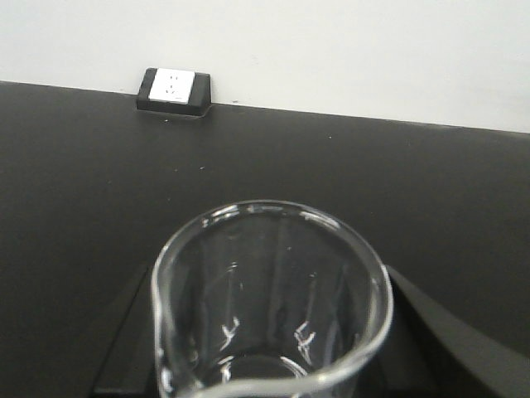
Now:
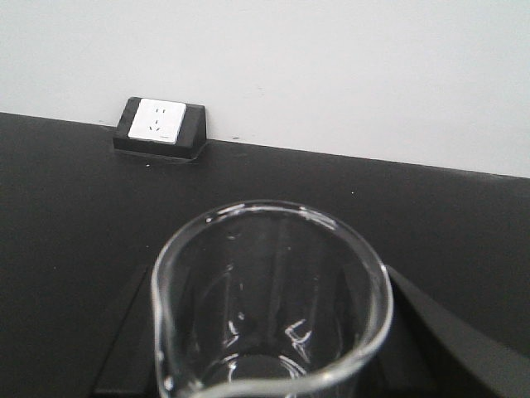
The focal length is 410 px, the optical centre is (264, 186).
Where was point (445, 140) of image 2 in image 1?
[406, 99]
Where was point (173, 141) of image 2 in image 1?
[186, 101]
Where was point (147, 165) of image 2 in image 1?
[166, 120]
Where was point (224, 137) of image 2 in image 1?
[226, 100]
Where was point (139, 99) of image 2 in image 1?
[155, 69]
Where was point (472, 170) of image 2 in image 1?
[428, 124]
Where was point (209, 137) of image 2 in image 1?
[213, 101]
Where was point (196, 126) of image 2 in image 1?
[203, 91]
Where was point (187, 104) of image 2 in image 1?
[196, 73]
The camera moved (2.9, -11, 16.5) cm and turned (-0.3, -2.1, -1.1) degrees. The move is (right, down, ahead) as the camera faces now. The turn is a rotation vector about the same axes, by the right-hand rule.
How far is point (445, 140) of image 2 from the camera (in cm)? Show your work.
Match in image 1: (406, 99)
Lens distortion: small
Without the rotation = (406, 99) rotated by (0.3, 2.1, 1.1) degrees = (425, 98)
Disparity in y = 98 − 140 = -42 px
Pixels from centre = 98 − 186 = -88 px
Depth = (focal length × move down − pixels from centre × move ahead) / disparity = (410 × (-11) − (-88) × 16.5) / (-42) = (-4510 − (-1452)) / (-42) = -3058 / (-42) = 72.8 cm
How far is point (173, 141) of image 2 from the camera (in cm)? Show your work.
Match in image 1: (186, 101)
Lens distortion: small
Without the rotation = (186, 101) rotated by (0.3, 2.1, 1.1) degrees = (203, 98)
Disparity in y = 98 − 141 = -43 px
Pixels from centre = 98 − 186 = -88 px
Depth = (focal length × move down − pixels from centre × move ahead) / disparity = (410 × (-11) − (-88) × 16.5) / (-43) = (-4510 − (-1452)) / (-43) = -3058 / (-43) = 71.1 cm
